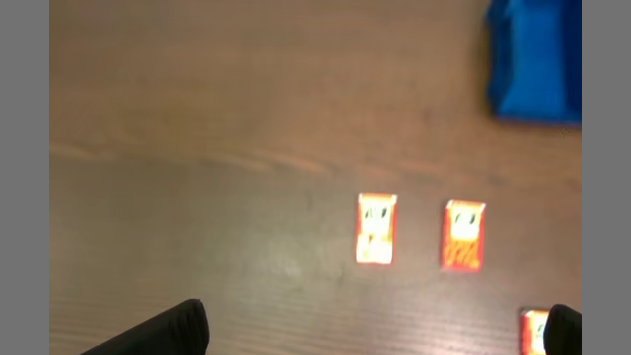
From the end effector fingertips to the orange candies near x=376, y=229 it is 25 cm.
